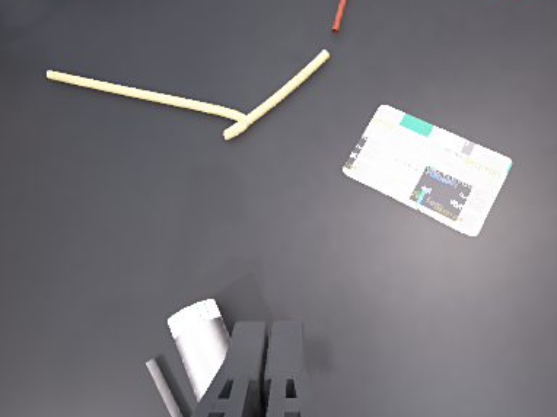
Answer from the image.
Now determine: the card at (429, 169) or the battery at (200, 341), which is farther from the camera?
card
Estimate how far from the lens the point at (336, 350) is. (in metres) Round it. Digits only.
0.18
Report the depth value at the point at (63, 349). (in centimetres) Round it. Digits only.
21
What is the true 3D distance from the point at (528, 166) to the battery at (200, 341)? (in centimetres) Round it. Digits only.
21
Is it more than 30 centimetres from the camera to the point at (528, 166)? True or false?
False
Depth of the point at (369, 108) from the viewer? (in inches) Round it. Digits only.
9
